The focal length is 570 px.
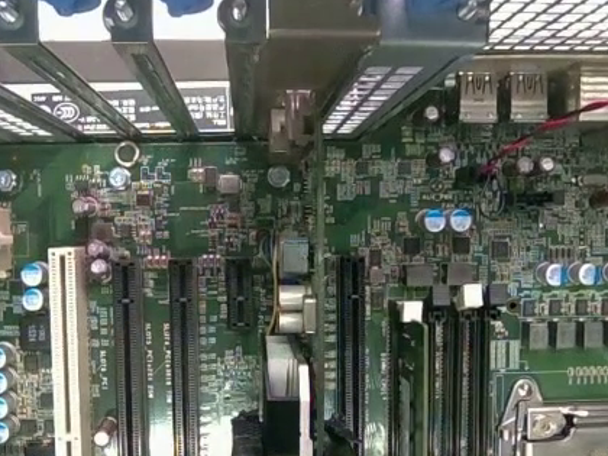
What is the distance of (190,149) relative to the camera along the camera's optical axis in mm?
209

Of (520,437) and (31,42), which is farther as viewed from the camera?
(520,437)

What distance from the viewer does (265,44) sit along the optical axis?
4.21 inches

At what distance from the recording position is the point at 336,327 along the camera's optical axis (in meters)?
0.212

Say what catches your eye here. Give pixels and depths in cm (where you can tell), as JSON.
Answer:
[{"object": "motherboard", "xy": [207, 238], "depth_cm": 20.9}, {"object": "gpu", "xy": [291, 384]}, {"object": "bracket", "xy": [300, 35], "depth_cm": 10.4}]

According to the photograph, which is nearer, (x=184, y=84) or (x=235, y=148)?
(x=184, y=84)

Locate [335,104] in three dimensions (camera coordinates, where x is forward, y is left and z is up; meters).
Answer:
(0.152, -0.008, 0.032)

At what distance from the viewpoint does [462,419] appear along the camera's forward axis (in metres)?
0.216

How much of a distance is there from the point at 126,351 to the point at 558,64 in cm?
17.7

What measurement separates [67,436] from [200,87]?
0.133m

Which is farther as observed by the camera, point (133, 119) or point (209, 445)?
point (209, 445)

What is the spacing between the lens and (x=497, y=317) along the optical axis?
8.09 inches

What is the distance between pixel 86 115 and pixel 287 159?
0.072m

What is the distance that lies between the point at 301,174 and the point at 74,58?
11.1cm

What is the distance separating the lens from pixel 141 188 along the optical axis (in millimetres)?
207

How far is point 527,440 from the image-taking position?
21.8cm

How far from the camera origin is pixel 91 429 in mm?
201

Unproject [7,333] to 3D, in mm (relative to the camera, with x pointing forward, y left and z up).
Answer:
(200, 109, -39)
